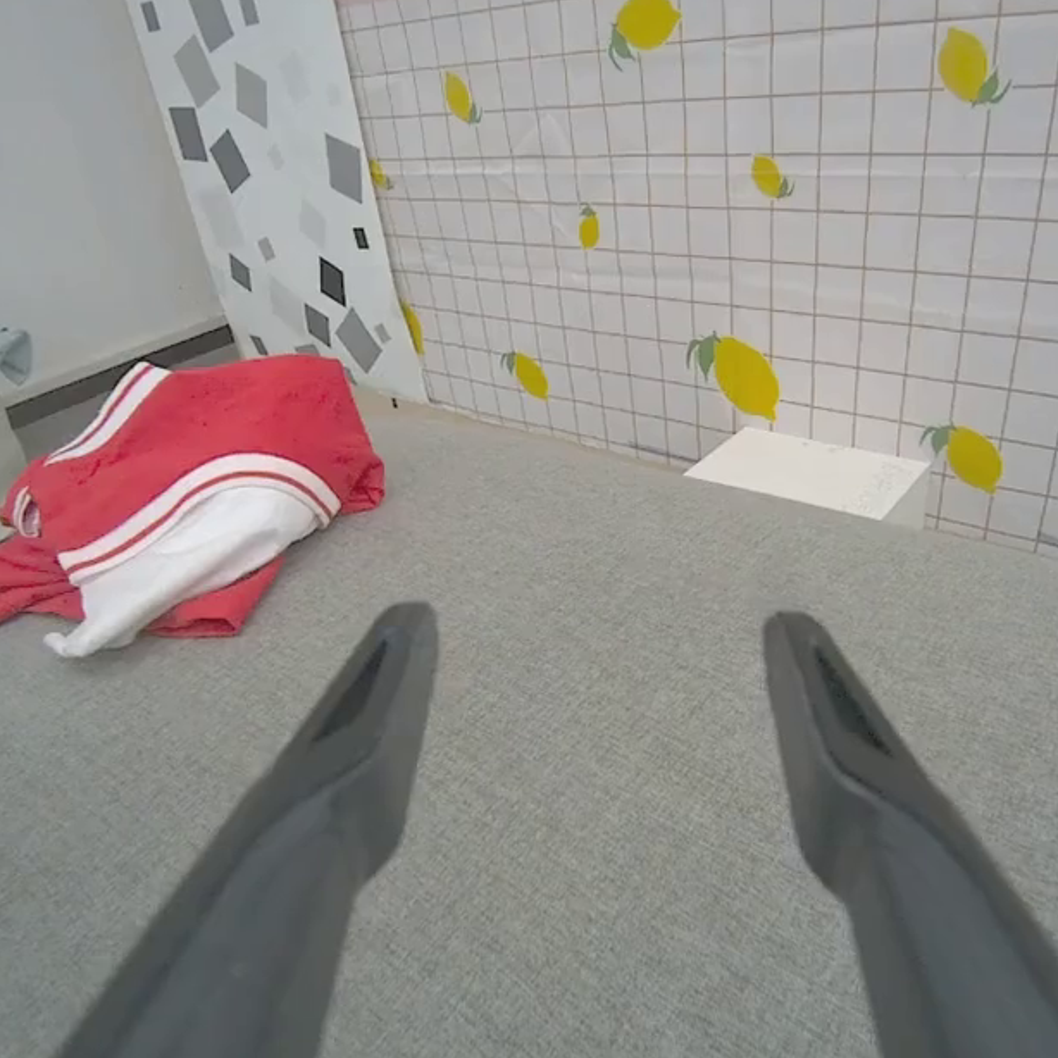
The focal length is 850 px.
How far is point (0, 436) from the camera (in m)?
1.406
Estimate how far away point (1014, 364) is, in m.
0.783
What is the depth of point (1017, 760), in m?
0.256
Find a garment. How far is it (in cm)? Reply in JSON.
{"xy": [219, 459], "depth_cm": 40.1}
